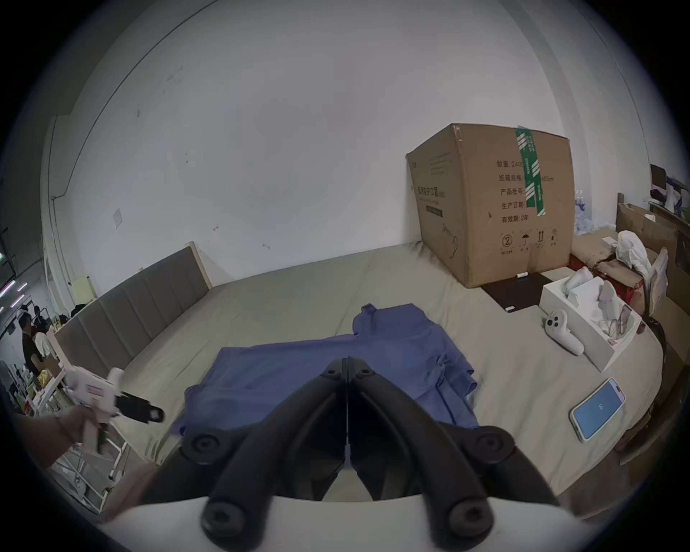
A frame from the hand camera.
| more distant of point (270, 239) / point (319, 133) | Point (270, 239) |
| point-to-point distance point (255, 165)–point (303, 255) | 62.4 centimeters |
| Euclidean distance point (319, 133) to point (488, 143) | 85.0 centimeters |
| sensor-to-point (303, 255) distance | 121.1 centimeters |
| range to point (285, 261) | 123.5 centimeters |
